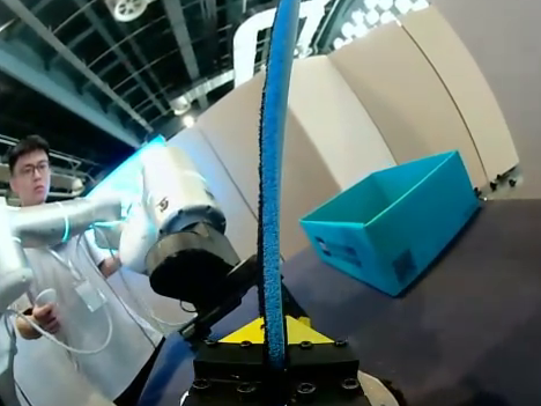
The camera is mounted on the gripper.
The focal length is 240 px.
How far away does the insole at pixel 273,175 sit from the point where this was shot?
Answer:
The insole at pixel 273,175 sits about 75 millimetres away.
Point 119,316 to the insole at pixel 273,175, how far?
Answer:
I'd say 905 millimetres.
Work out how far point 347,300 is from point 273,137.
Answer:
Somewhere around 440 millimetres.
Along the viewing direction, how far away is point 466,261?
Answer:
I'd say 295 millimetres.
